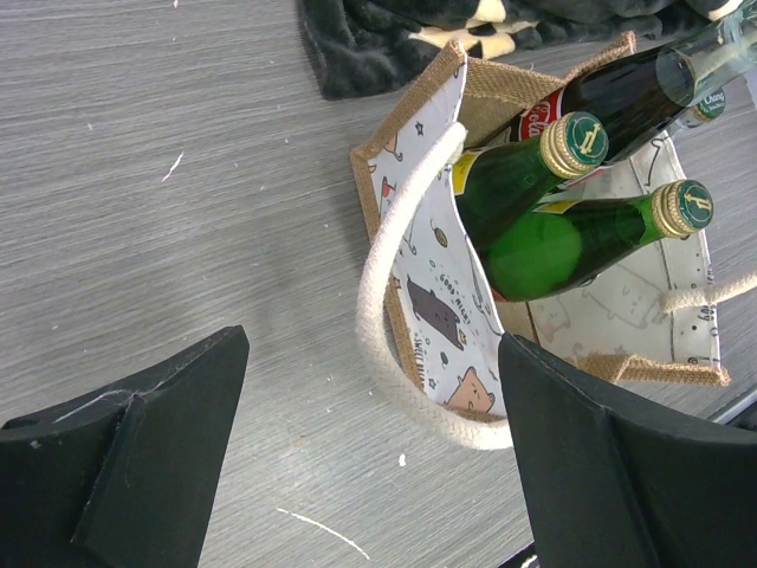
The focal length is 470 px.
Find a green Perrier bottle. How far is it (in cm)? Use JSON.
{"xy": [561, 243], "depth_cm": 28.3}
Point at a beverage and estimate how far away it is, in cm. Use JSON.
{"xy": [636, 94], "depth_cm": 22.5}
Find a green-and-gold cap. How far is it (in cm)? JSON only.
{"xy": [574, 141], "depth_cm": 20.2}
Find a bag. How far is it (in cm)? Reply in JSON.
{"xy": [642, 324], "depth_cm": 30.7}
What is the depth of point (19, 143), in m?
0.287
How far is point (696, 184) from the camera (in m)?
0.228
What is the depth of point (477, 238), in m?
0.284
